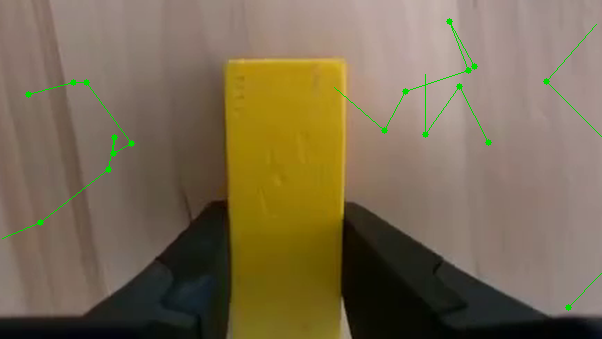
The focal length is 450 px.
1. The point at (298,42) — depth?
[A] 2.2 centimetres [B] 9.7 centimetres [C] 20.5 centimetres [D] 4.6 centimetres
[B]
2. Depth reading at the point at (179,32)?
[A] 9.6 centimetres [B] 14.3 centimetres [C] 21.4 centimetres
[A]
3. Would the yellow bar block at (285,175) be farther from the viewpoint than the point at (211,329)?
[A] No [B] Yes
[B]
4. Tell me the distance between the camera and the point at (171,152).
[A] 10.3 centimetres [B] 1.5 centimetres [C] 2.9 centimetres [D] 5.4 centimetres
[A]
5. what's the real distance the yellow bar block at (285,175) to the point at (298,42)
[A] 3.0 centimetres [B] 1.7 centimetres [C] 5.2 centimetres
[A]
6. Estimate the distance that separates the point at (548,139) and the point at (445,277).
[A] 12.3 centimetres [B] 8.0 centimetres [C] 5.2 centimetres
[C]
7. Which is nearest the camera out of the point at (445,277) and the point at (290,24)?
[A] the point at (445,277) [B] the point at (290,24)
[A]
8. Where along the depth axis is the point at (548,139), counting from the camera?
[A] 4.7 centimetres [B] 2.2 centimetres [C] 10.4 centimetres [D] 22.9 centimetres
[C]
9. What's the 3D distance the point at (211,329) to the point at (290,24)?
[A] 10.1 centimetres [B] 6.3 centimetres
[B]
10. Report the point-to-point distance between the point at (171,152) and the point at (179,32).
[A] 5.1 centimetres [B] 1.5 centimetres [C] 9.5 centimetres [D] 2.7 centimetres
[D]
